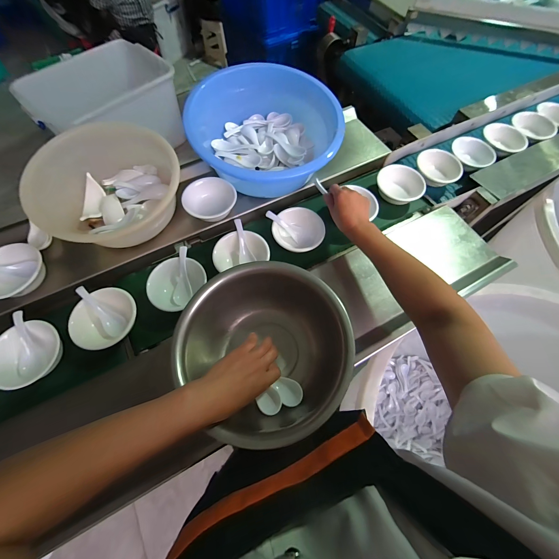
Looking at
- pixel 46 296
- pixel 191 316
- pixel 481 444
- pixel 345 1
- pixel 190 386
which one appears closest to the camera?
pixel 481 444

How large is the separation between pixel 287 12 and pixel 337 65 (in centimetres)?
52.4

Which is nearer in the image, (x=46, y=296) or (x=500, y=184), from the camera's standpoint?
(x=46, y=296)

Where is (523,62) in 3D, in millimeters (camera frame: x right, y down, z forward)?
(910, -810, 943)

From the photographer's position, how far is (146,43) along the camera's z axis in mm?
1914

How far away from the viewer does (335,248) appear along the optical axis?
590 mm

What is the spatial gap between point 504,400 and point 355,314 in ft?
1.208

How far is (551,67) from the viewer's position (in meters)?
0.915

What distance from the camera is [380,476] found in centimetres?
22.1

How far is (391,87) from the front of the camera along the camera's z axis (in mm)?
863

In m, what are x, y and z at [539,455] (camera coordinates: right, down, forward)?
(0.171, 0.116, 0.166)

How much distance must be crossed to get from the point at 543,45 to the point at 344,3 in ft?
2.638

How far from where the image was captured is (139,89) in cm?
161.1

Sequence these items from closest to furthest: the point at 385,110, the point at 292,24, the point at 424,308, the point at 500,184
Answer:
the point at 424,308 < the point at 500,184 < the point at 385,110 < the point at 292,24

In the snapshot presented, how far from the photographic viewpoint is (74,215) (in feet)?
1.686

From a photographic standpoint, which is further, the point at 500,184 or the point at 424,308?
the point at 500,184

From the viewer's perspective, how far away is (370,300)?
0.488m

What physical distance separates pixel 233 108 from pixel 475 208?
0.640 metres

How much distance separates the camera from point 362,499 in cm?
20.8

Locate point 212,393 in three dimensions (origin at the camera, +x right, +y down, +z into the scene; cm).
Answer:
(-7.9, 13.5, 29.8)

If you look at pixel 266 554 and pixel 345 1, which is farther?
pixel 345 1

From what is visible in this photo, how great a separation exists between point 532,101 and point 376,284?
2.797 ft

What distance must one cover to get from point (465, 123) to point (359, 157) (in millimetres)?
369
